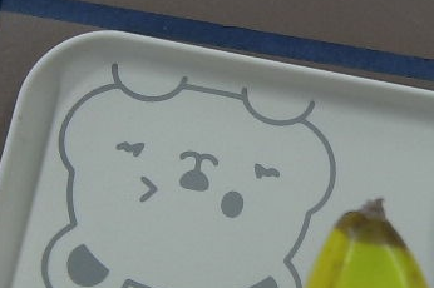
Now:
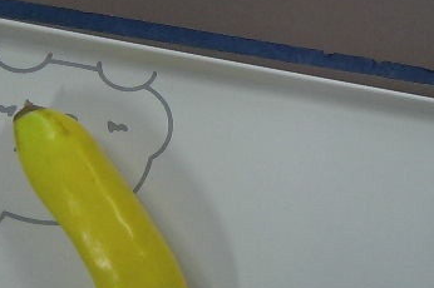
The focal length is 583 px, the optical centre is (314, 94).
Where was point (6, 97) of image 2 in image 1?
[132, 132]
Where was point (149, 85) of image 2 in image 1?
[306, 118]
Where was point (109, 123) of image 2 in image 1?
[257, 166]
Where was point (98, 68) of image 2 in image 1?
[243, 95]
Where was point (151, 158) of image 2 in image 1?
[308, 213]
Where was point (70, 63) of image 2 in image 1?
[209, 89]
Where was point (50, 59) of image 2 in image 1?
[185, 84]
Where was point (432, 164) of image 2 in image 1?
out of view
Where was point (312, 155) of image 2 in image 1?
out of view
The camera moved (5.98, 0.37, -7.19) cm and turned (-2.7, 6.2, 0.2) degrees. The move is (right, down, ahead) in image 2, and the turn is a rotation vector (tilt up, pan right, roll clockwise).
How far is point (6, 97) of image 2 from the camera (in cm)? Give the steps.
Same point in image 1: (132, 132)
Lens distortion: small
With the camera's turn undone = (132, 132) rotated by (2.7, -6.2, -0.2) degrees = (61, 106)
Disparity in x = 61 - 6 = 55 px
Pixels from centre = 61 - 314 = -253 px
Depth = (focal length × move right - pixels from centre × move ahead) / disparity = (583 × 5.98 - (-253) × (-7.19)) / 55 = (3486.34 - 1819.07) / 55 = 1667.27 / 55 = 30.3 cm
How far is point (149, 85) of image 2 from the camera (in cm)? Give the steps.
Same point in image 1: (306, 118)
Lens distortion: small
With the camera's turn undone = (306, 118) rotated by (2.7, -6.2, -0.2) degrees = (243, 91)
Disparity in x = 243 - 149 = 94 px
Pixels from centre = 243 - 314 = -71 px
Depth = (focal length × move right - pixels from centre × move ahead) / disparity = (583 × 5.98 - (-71) × (-7.19)) / 94 = (3486.34 - 510.49) / 94 = 2975.85 / 94 = 31.7 cm
